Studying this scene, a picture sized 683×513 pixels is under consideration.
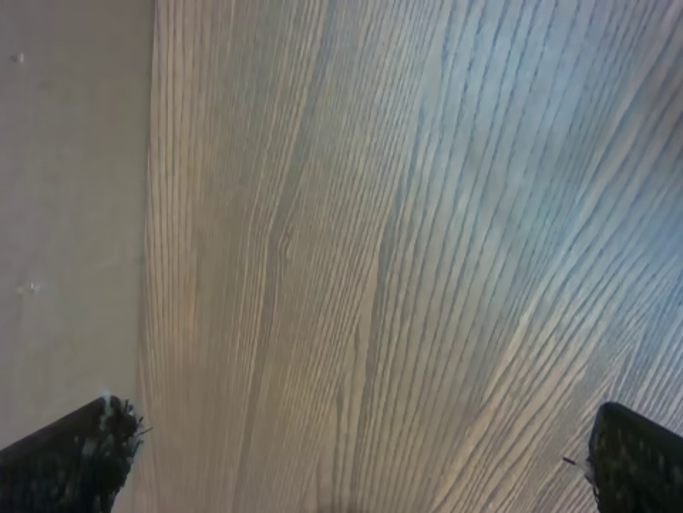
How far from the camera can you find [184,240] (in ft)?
1.55

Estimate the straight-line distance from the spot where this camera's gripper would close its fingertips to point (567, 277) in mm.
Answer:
261

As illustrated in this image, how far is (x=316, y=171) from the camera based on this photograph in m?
0.38

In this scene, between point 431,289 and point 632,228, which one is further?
point 431,289

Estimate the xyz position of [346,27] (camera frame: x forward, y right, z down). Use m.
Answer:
(0.330, 0.004, -0.164)

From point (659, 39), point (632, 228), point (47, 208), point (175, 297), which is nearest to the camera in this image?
point (659, 39)

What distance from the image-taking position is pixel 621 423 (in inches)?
3.27

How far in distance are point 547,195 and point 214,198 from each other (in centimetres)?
29.1

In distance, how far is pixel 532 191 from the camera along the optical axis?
30.2 cm

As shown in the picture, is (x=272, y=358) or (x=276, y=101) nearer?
(x=276, y=101)

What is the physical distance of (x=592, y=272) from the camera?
0.983ft

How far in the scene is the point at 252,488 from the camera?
1.793 feet

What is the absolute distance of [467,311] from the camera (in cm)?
35.1

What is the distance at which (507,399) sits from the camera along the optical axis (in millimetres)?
357

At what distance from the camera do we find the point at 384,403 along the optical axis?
41.7 cm

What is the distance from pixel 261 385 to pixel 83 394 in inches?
8.07

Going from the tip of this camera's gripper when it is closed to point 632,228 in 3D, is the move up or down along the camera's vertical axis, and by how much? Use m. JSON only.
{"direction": "up", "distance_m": 0.052}

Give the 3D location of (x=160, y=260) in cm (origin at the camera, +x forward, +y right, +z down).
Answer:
(50.1, -19.2, 0.4)

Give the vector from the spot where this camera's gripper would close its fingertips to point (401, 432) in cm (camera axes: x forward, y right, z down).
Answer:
(32.2, 5.0, 12.5)

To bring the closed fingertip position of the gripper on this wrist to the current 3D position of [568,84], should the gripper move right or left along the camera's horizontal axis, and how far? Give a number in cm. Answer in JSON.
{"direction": "right", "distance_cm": 13.4}

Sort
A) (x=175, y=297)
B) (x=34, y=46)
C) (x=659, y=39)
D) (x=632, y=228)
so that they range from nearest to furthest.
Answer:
(x=659, y=39) → (x=632, y=228) → (x=34, y=46) → (x=175, y=297)

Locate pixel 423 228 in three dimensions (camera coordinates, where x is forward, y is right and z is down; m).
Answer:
(0.348, 0.062, -0.021)

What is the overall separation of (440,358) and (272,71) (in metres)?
0.27

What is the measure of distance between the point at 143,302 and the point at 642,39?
0.52 meters

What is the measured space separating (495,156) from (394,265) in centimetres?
11.6

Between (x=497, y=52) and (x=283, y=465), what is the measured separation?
17.74 inches

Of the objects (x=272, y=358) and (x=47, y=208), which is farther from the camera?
(x=272, y=358)
